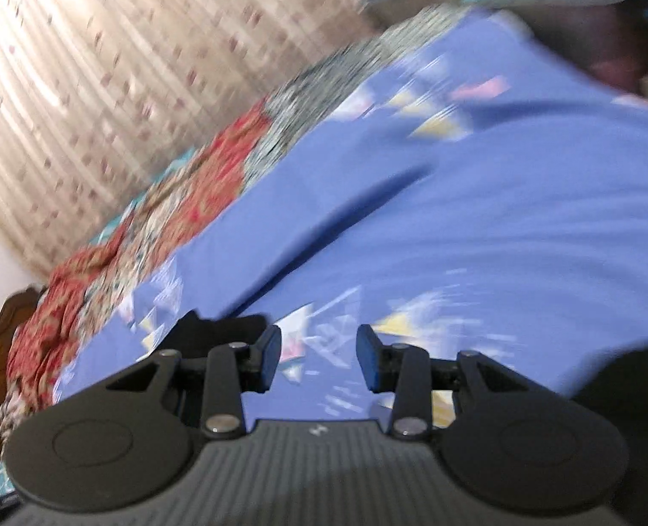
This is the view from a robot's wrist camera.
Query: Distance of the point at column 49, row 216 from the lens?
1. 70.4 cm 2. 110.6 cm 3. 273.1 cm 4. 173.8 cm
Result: 2
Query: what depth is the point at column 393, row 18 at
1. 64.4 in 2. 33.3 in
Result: 2
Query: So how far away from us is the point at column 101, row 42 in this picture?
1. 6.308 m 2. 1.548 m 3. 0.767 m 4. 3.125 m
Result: 3
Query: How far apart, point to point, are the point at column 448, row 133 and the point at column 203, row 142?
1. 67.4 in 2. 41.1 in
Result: 2
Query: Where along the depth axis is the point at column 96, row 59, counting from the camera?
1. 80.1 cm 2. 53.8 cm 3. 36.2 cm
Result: 1
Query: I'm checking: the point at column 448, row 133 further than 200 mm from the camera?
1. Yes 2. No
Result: 1
